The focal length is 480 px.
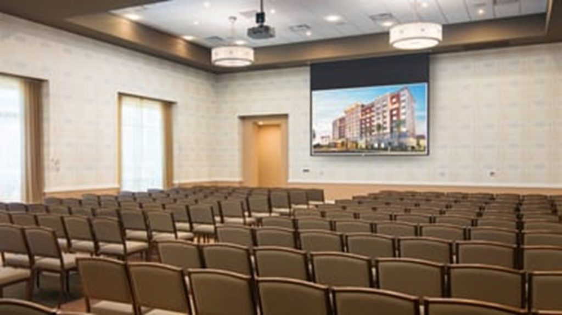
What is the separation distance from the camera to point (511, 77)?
12789 millimetres

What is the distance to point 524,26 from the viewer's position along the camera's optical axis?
11.7 metres

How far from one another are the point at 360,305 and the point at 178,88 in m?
13.0

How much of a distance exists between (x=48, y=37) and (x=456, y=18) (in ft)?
32.1

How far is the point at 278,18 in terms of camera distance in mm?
11727

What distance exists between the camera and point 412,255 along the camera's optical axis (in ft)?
14.7

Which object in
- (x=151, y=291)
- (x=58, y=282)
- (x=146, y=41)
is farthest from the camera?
(x=146, y=41)

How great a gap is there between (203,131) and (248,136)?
5.07 feet

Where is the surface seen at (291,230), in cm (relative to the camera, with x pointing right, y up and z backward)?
(11, -78, -508)

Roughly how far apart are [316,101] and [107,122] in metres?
6.19

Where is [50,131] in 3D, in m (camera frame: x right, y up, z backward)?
(-5.20, 0.59, -10.71)

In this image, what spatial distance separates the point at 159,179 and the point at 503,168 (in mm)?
9822

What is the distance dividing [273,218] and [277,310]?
3.23 metres

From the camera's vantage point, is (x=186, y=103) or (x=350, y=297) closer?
(x=350, y=297)

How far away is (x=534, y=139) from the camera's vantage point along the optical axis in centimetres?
1250

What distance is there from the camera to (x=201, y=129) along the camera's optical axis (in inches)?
626

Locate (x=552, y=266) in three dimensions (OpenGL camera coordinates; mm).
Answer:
(2267, -913, -3961)

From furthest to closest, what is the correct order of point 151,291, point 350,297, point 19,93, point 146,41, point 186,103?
1. point 186,103
2. point 146,41
3. point 19,93
4. point 151,291
5. point 350,297

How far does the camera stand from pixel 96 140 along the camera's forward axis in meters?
11.9

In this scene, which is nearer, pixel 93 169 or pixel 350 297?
pixel 350 297

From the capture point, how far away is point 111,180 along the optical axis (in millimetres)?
12398

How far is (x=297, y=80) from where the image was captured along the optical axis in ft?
50.8
